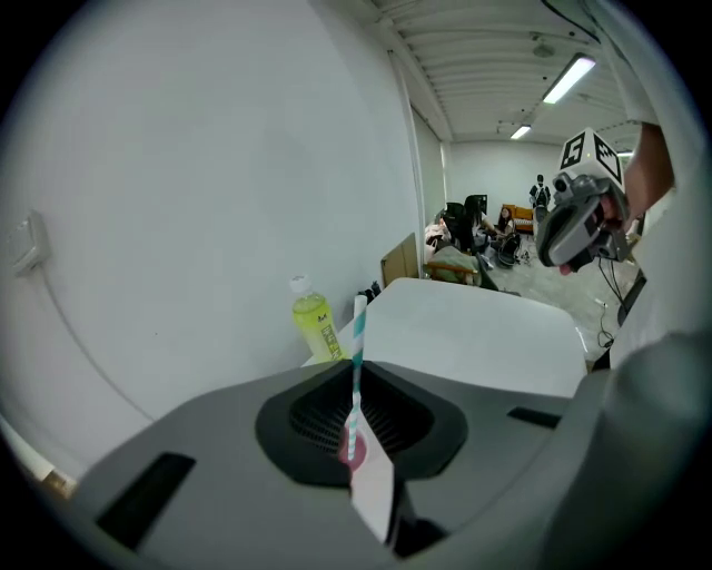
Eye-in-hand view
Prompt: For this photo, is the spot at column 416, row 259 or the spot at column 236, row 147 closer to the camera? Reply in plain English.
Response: Looking at the spot at column 416, row 259 and the spot at column 236, row 147, the camera sits closer to the spot at column 236, row 147.

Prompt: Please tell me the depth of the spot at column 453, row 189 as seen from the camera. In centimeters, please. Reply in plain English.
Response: The depth of the spot at column 453, row 189 is 419.1 cm.

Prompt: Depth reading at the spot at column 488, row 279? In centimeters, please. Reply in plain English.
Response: Measured from the camera, the spot at column 488, row 279 is 102.5 cm away.

